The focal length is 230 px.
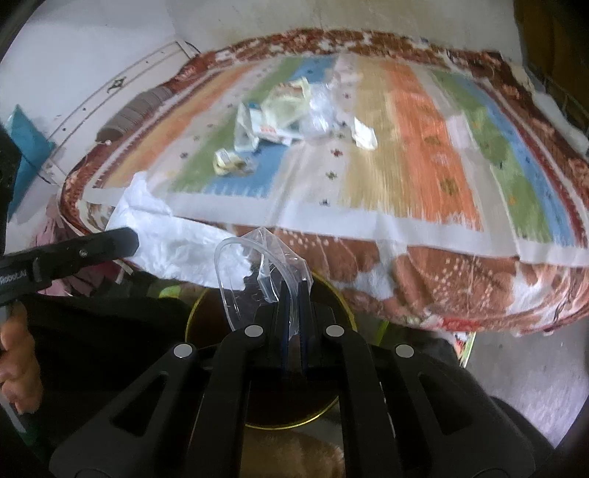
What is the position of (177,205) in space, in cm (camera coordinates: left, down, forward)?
(20.3, -5.0, 36.5)

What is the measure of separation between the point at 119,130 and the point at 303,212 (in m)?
0.915

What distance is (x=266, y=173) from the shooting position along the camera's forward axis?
1.178 feet

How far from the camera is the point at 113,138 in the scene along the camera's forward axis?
67.2cm

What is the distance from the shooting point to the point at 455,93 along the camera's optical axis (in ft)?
1.552

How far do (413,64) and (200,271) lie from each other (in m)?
1.042

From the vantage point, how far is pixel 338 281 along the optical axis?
1.010ft

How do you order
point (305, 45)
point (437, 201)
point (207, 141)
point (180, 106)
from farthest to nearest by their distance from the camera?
point (305, 45) → point (180, 106) → point (207, 141) → point (437, 201)

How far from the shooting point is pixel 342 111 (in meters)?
0.441

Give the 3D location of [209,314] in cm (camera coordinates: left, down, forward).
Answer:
(13.1, 12.8, 32.5)

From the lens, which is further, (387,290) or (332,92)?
(332,92)

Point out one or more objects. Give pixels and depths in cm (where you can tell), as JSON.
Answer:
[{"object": "clear plastic cup", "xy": [253, 280]}, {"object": "pillow", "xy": [140, 110], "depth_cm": 73.4}, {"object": "bed", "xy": [460, 280], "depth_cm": 23.6}]

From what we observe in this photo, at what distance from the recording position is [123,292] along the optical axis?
70.5 cm

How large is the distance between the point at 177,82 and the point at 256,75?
1.947 ft

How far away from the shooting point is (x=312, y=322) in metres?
0.086

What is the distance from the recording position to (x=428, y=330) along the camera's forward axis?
357mm

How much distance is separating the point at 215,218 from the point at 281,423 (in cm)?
31.0

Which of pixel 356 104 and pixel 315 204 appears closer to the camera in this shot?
pixel 315 204
